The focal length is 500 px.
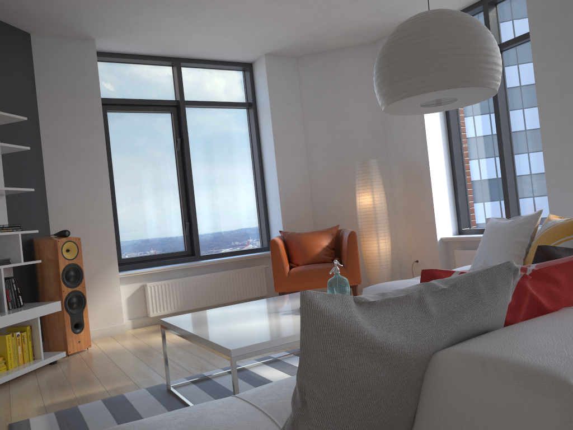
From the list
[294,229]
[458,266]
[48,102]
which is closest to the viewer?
[48,102]

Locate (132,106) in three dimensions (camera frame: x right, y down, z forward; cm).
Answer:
(-175, -124, 564)

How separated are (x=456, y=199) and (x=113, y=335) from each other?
3.93 metres

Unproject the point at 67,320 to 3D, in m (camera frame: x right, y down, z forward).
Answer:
(-1.87, 0.90, 4.24)

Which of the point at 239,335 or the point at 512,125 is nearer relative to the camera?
the point at 239,335

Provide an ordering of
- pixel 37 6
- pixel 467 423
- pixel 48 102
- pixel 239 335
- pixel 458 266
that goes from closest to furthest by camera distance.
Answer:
pixel 467 423, pixel 239 335, pixel 37 6, pixel 48 102, pixel 458 266

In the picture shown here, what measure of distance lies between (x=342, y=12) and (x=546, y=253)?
432cm

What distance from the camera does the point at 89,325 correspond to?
4859mm

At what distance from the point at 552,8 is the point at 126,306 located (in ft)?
15.8

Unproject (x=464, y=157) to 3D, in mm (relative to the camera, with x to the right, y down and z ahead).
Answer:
(2002, -644, 5574)

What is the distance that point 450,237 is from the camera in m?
5.35

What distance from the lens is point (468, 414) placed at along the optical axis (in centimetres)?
80

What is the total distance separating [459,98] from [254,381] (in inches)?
78.0

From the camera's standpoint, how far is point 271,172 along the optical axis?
6123 mm

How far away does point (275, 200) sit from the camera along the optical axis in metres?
6.11

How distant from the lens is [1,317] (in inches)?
139

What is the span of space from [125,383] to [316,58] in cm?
445

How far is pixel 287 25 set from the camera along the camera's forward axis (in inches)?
205

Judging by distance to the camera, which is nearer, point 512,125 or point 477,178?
point 512,125

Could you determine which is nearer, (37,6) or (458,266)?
(37,6)

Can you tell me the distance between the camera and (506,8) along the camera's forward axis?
4.97 meters

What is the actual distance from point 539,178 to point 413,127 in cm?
143

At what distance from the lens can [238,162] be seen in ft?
20.6
